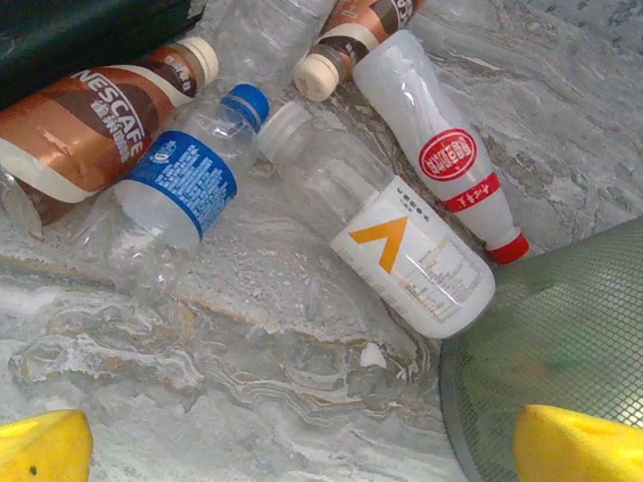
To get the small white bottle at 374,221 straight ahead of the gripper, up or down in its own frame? Shift down.
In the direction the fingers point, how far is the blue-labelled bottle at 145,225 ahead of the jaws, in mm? That'd be 143 millimeters.
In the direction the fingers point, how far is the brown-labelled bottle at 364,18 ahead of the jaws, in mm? That'd be 320 millimeters.
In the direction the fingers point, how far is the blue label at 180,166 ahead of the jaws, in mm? That'd be 172 millimeters.
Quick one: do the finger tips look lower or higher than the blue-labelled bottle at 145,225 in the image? In the image, the finger tips appear lower than the blue-labelled bottle at 145,225.
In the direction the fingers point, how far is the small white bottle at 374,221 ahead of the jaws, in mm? That'd be 194 millimeters.
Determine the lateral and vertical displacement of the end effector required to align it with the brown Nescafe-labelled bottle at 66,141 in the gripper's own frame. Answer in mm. Shift 115 millimeters left and 32 millimeters up.
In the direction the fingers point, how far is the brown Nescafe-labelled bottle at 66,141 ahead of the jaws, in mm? That'd be 153 millimeters.
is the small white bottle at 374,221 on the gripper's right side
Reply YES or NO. YES
